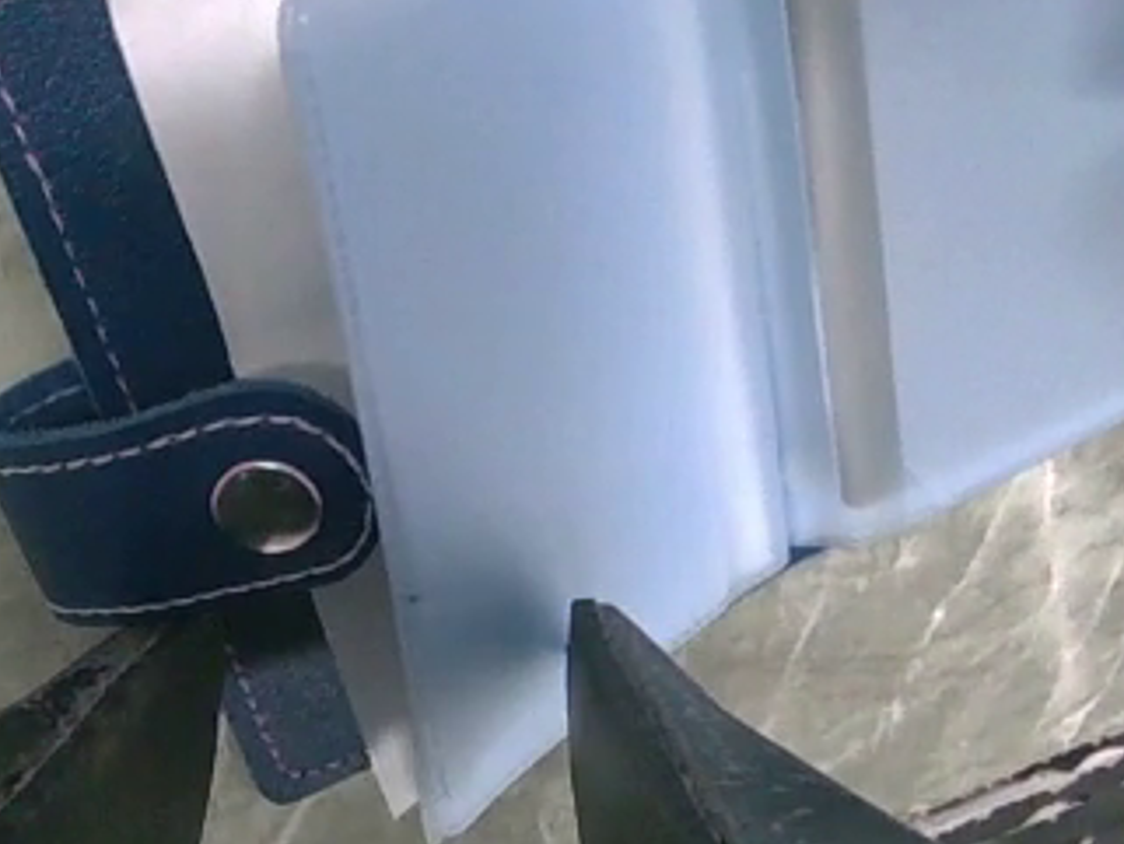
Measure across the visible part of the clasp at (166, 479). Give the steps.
Real size ≈ 3.2 cm
Opposite edges: (4, 511), (358, 442)
Size in pixels = √((358 - 4)² + (511 - 442)²) = 361 px
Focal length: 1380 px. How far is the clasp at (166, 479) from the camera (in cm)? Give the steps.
Distance from the camera = focal length · real size / size in pixels = 1380 · 3.2 / 361 = 12.2 cm
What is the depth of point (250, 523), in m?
0.123
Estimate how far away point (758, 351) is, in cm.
15.8
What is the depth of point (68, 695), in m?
0.110
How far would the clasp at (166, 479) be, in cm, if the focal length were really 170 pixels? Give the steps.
Distance from the camera = focal length · real size / size in pixels = 170 · 3.2 / 361 = 1.5 cm
